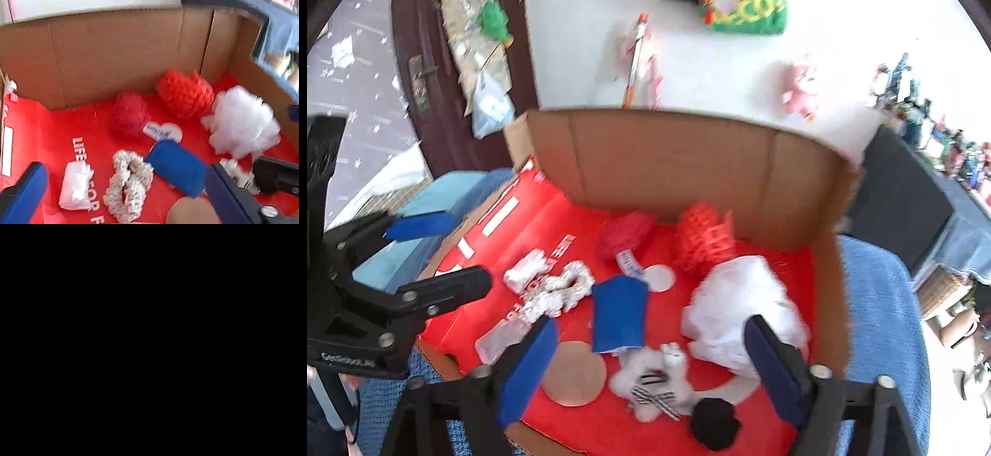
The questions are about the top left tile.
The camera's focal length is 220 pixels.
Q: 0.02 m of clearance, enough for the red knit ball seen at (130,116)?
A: No.
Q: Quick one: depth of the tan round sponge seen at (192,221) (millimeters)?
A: About 182 mm.
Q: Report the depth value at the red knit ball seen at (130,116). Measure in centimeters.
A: About 25.8 cm.
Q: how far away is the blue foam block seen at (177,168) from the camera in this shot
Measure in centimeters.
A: About 22.2 cm.
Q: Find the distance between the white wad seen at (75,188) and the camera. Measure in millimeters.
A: About 197 mm.
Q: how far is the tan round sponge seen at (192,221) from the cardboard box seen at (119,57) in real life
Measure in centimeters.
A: About 20.7 cm.
